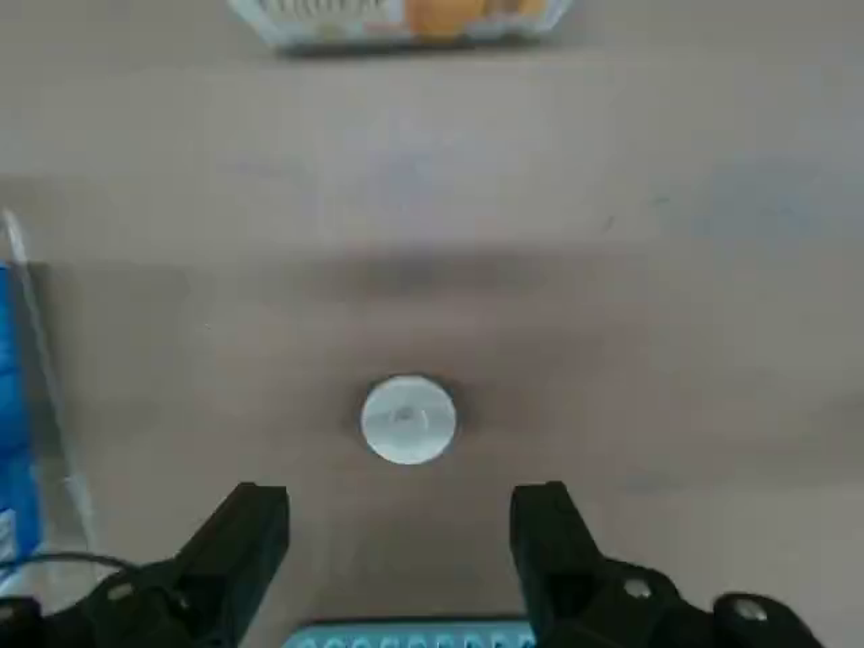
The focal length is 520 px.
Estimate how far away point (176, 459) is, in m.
0.349
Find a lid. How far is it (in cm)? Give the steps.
Position in the image: (407, 420)
Edges: (359, 420), (456, 420)
Apparent span = 456 − 359 = 97 px
True span ≈ 6.3 cm
Distance = focal length × true span ÷ apparent span = 520 × 6.3 ÷ 97 = 33.8 cm
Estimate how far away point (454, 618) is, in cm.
37.9
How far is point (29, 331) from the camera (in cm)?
32.4
